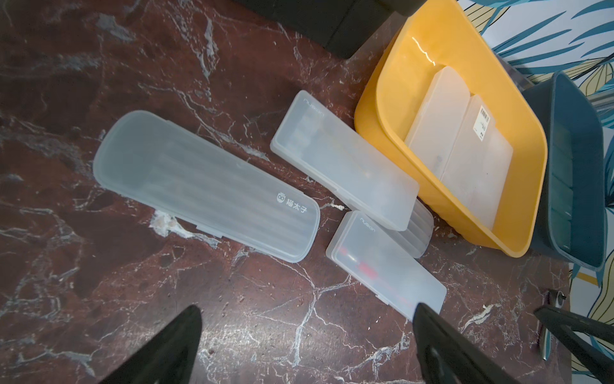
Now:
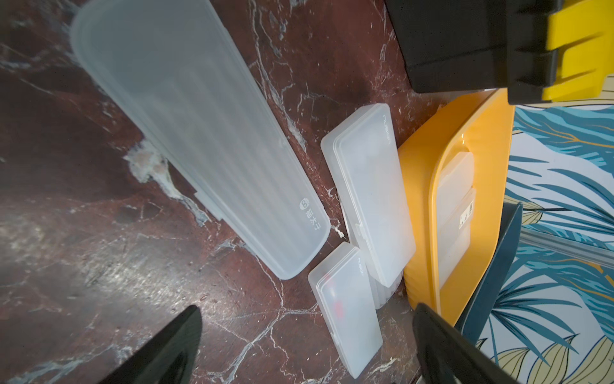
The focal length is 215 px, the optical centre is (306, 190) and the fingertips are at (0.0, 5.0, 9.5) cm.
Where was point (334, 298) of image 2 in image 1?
[355, 262]
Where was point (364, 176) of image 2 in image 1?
[316, 153]
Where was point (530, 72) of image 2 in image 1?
out of view
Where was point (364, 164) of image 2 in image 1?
[311, 143]
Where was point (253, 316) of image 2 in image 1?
[291, 303]
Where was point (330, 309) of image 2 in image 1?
[358, 274]
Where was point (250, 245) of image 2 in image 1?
[257, 247]
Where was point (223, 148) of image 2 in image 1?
[204, 190]
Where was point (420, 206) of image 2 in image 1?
[393, 147]
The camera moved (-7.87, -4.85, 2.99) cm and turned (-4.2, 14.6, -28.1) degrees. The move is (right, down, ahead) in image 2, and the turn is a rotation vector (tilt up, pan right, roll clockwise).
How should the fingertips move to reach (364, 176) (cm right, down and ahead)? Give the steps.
Match in image 1: (316, 153)
Lens distortion: small
Corrected for the turn = (316, 153) rotated by (4.2, -14.6, 28.1) degrees = (283, 133)
Disparity in x = 283 − 364 = -81 px
Pixels from centre = 283 − 306 = -23 px
Depth = (focal length × move right − pixels from centre × move ahead) / disparity = (215 × (-7.87) − (-23) × 2.99) / (-81) = (-1692.05 − (-68.77)) / (-81) = -1623.28 / (-81) = 20.0 cm
Right of the camera = (x − centre x) × depth / focal length = (364 − 306) × 20.0 / 215 = 5.4 cm
Down from the camera = (y − centre y) × depth / focal length = (176 − 190) × 20.0 / 215 = -1.3 cm
Offset = (right, down, depth) − fingertips = (5.4, -1.3, 20.0) − (0.0, 5.0, 9.5) = (5.4, -6.3, 10.5) cm
Between the fingers? no
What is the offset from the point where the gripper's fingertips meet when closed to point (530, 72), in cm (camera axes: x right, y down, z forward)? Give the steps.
Match in image 1: out of view, so can't triangulate
Estimated depth ≈ 17.4 cm
Right of the camera ≈ 18.2 cm
Down from the camera ≈ -9.0 cm
Offset = (right, down, depth) − fingertips = (18.2, -9.0, 17.4) − (0.0, 5.0, 9.5) = (18.2, -14.0, 7.9) cm
Between the fingers? no
